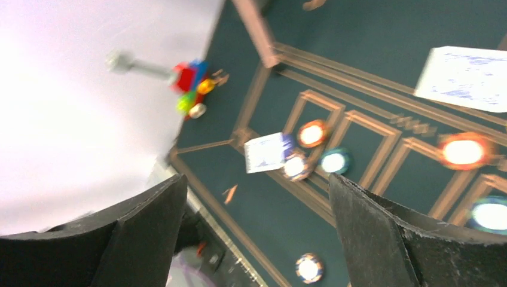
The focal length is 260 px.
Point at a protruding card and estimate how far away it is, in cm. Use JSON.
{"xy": [463, 77], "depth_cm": 30.5}
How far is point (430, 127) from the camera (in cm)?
32.5
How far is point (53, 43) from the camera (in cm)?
51.3
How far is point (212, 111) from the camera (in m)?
0.633
